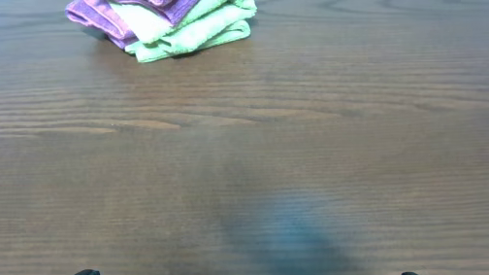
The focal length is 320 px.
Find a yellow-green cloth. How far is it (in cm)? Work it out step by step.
Position in the image: (179, 44)
Edge pixels: (133, 54), (248, 26)
Size in the image = sqrt((248 - 133)^2 + (54 - 26)^2) = 118 px
Real size ≈ 14.9 cm
Depth = focal length * real size / size in the image = 320 * 14.9 / 118 = 40.4 cm
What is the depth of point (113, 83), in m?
0.36
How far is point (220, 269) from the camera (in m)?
0.22
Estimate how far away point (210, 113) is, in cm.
32.2
